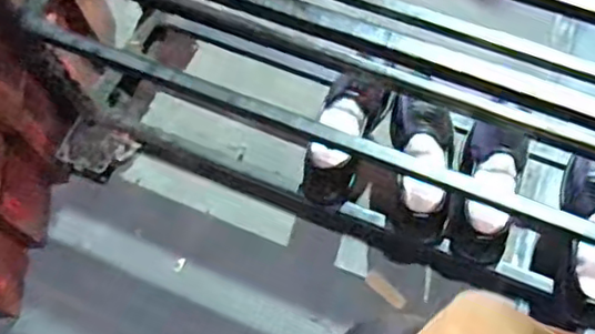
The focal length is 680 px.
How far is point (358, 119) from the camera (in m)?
0.971
